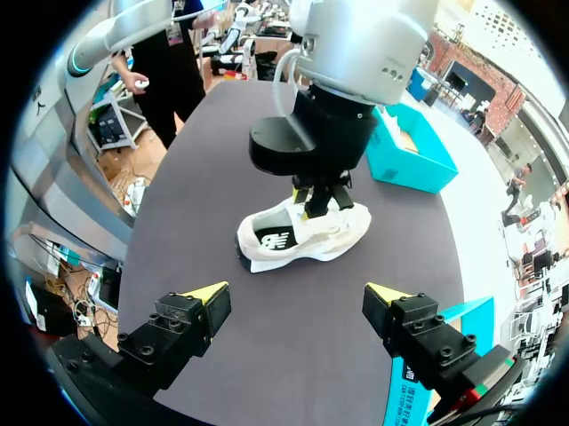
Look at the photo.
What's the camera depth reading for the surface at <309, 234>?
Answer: About 31.2 centimetres
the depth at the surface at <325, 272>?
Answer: About 37.8 centimetres
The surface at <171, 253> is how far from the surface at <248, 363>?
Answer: About 27.9 centimetres
